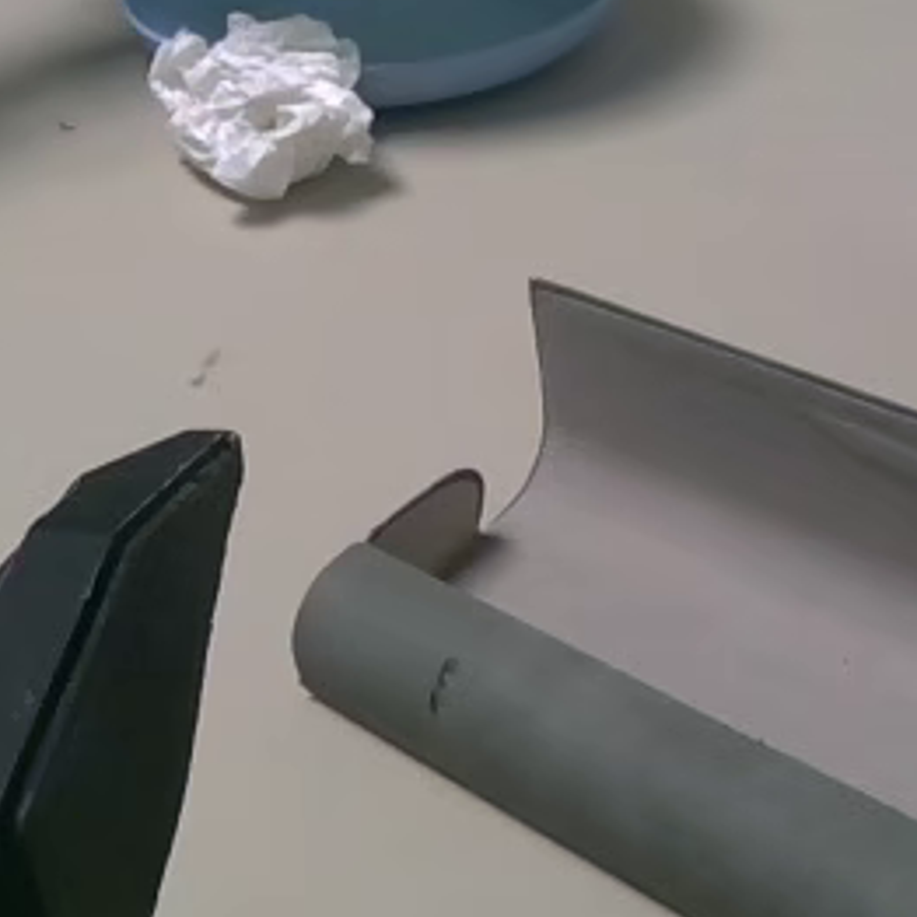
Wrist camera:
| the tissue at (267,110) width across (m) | 0.064 |
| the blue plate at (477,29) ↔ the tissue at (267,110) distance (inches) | 4.4 |
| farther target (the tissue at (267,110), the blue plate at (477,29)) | blue plate |
